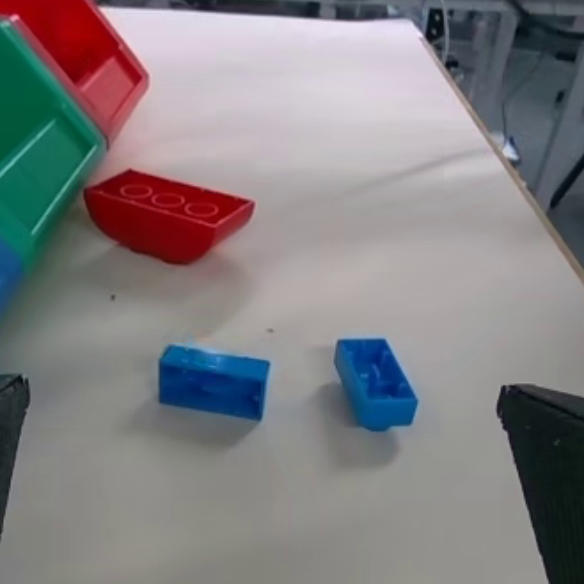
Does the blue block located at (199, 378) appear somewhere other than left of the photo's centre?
No

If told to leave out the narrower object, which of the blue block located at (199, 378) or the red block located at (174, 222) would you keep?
The red block

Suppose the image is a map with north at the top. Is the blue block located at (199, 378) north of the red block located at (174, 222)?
No

